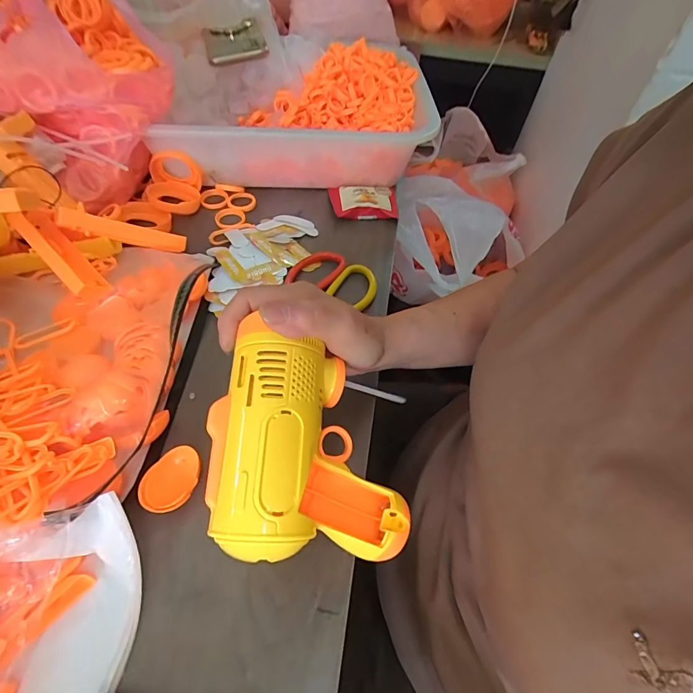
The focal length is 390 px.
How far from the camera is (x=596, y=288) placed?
0.635 feet

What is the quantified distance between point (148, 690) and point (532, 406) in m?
0.269

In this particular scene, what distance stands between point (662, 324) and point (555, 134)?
773 millimetres

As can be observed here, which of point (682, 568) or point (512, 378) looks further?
point (512, 378)

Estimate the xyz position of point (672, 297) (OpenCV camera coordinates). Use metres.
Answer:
(0.135, -0.020, 0.161)

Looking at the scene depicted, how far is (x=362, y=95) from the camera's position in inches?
20.57

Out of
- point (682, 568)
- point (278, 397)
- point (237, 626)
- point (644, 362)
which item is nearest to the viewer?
point (682, 568)

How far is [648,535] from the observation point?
0.140m

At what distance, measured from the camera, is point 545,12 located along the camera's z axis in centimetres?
87.9

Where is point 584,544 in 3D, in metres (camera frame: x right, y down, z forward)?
(0.096, 0.080, 0.157)

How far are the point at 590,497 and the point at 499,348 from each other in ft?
0.325

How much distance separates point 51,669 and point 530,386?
1.046ft

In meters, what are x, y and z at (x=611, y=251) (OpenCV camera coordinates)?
(0.135, -0.048, 0.199)

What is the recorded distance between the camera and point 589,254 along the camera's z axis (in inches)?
8.27

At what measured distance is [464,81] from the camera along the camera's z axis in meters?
0.860

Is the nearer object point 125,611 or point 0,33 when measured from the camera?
point 125,611

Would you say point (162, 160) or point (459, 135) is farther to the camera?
point (459, 135)

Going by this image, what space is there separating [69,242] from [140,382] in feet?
0.563

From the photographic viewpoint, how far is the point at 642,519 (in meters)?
0.143

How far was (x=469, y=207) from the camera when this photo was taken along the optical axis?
0.629 m

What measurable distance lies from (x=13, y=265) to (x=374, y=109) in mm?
436

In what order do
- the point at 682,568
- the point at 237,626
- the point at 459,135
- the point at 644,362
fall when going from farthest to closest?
the point at 459,135 > the point at 237,626 > the point at 644,362 > the point at 682,568

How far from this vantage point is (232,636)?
0.792ft
